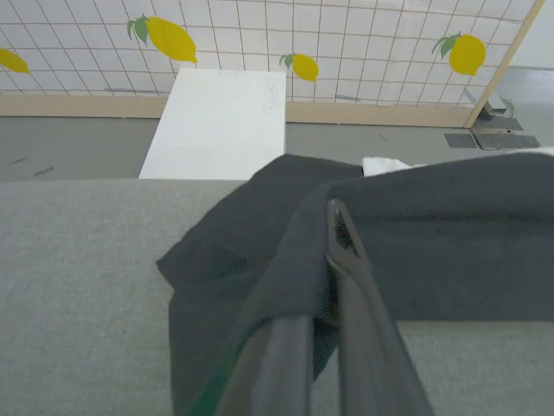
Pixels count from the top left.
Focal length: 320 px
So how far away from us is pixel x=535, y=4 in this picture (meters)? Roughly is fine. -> 0.50
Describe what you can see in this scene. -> A gripper is holding a piece of dark fabric over a pale grey surface. Behind it are a grey floor, a white flat-topped object and a white gridded panel decorated with yellow lemons. Part of something white shows just behind the fabric.
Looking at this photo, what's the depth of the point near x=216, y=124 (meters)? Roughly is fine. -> 0.57
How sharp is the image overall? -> Slightly soft and blurry.
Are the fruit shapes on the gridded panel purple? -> No, the fruit shapes on the panel are yellow.
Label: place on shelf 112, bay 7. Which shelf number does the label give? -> The label gives shelf 112.
